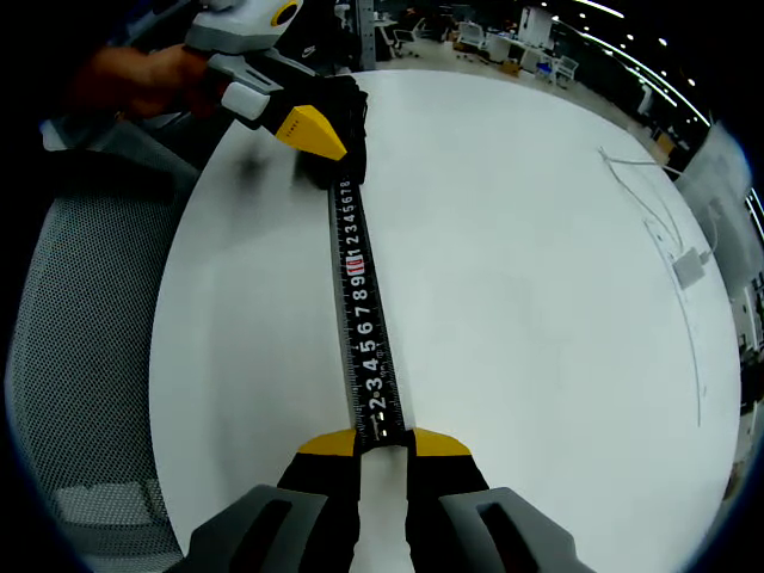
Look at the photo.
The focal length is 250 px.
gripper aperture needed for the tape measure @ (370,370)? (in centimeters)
2.3 cm
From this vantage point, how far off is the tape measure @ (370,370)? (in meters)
The camera is 0.118 m from the tape measure @ (370,370).
